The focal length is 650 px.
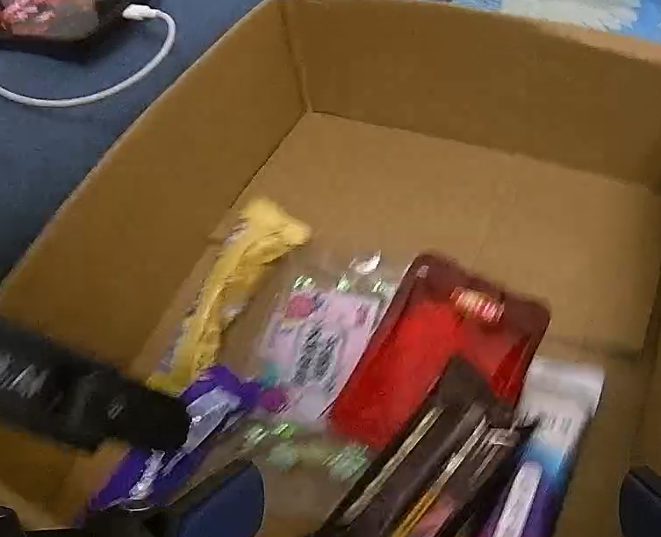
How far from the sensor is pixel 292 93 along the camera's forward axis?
0.447 meters

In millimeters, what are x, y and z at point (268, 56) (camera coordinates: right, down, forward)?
(-43, -136, 410)

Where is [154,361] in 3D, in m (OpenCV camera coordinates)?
(-0.098, 0.049, 0.352)

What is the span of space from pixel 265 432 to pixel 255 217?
12.9 centimetres

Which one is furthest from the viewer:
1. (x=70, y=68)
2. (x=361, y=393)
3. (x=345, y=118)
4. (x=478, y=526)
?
(x=345, y=118)

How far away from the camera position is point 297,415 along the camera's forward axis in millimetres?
303

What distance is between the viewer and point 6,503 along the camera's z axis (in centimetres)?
20.6

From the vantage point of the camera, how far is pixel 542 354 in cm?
31.3

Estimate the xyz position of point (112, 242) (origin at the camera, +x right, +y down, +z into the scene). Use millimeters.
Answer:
(-113, -14, 327)

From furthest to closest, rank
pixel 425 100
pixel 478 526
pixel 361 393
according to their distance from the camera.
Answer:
pixel 425 100 > pixel 361 393 > pixel 478 526

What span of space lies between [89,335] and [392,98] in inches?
9.54

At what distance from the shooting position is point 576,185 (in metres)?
0.385

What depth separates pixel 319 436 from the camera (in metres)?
0.295

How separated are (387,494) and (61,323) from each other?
174mm

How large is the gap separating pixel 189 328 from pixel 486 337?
0.492ft

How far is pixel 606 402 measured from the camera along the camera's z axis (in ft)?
0.944

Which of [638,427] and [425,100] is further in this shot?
[425,100]

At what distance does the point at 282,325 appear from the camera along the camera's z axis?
33.6 centimetres

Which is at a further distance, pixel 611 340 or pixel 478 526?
pixel 611 340

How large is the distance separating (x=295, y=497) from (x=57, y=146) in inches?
8.54

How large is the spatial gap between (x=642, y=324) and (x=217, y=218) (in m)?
0.255

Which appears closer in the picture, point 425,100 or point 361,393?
point 361,393

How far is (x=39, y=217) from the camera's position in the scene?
324mm
